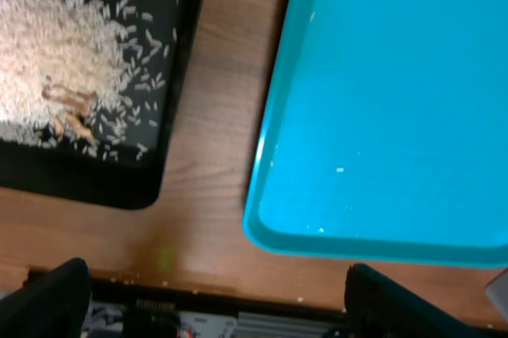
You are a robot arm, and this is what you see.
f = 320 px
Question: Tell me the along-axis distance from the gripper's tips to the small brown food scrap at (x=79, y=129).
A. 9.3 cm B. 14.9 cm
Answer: B.

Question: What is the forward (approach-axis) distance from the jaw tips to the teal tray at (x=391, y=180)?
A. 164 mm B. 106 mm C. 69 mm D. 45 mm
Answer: A.

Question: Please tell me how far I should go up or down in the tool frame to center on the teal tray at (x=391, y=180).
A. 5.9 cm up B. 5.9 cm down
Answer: B.

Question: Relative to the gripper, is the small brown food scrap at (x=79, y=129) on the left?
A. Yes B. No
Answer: A.

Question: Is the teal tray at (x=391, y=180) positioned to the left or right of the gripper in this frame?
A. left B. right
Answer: B.

